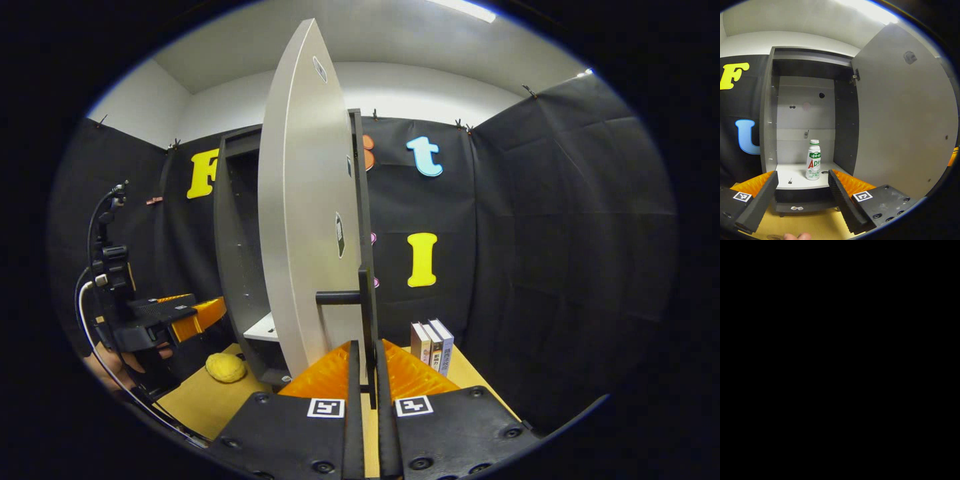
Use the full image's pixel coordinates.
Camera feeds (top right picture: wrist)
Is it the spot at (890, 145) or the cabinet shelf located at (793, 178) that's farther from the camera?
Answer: the cabinet shelf located at (793, 178)
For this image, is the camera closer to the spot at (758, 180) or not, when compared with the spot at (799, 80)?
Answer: yes
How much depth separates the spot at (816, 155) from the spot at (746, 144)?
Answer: ~11.3 cm
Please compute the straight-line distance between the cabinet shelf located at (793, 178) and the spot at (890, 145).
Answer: ~40.8 cm
